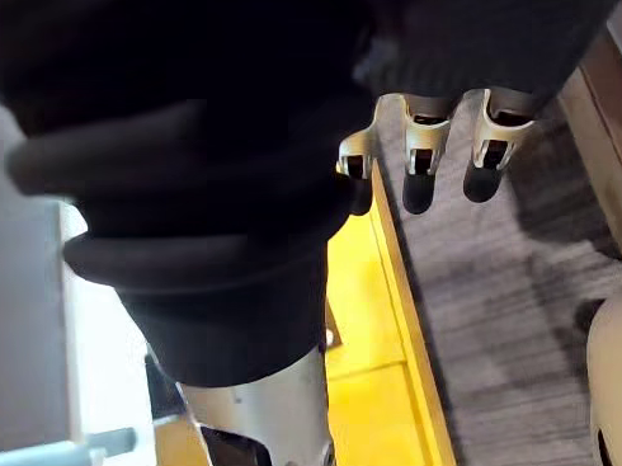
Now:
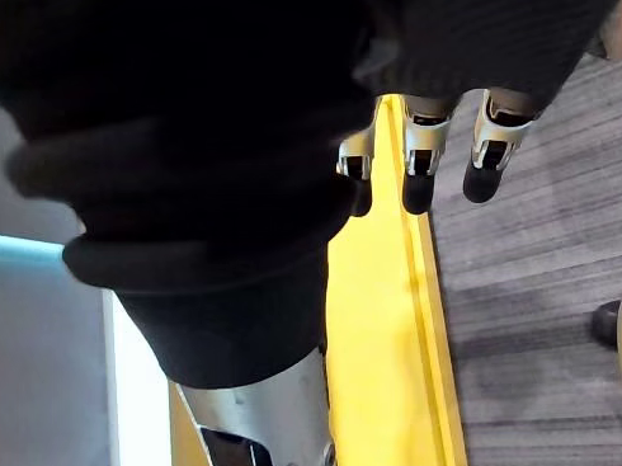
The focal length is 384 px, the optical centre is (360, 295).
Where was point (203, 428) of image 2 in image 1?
on the gripper
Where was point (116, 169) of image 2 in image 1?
on the gripper
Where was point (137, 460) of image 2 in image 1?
out of view
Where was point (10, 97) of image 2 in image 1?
on the gripper
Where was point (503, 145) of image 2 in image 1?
on the gripper
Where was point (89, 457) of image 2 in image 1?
out of view
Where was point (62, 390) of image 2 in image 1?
out of view
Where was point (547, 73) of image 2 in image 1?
on the gripper
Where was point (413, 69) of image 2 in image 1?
on the gripper
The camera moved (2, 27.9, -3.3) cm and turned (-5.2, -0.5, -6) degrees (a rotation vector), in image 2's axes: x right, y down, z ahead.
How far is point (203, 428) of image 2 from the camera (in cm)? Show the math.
In image 1: it moves with the camera, so can't triangulate
Depth by eye ≈ 7.8 cm
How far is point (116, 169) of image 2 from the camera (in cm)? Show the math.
In image 1: it moves with the camera, so can't triangulate
Depth by eye ≈ 4.8 cm
